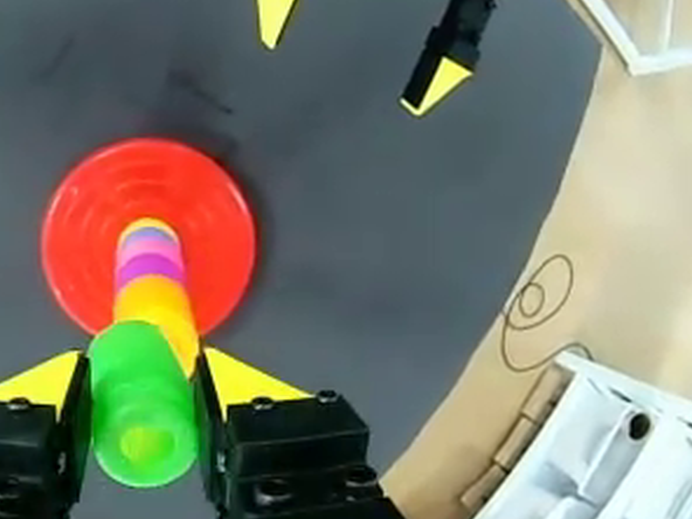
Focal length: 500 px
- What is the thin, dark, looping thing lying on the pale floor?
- It looks like a loose cable or cord.
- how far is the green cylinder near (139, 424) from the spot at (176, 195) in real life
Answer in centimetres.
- 28.9 cm
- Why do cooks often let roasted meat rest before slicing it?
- Resting helps the meat hold on to more of its juices when it is cut.
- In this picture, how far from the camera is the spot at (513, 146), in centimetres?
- 49.7 cm
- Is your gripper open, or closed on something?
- Closed on something
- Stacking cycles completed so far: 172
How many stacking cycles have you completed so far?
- I have completed 172 stacking cycles so far.
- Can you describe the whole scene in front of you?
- A colorful stack of round pieces stands on a red disc on a dark grey surface, with black and yellow gripper fingers around its nearest piece. Two more yellow-tipped points are visible at the top. Off to the right are a pale floor, a thin loop of cable and some white furniture or framing.
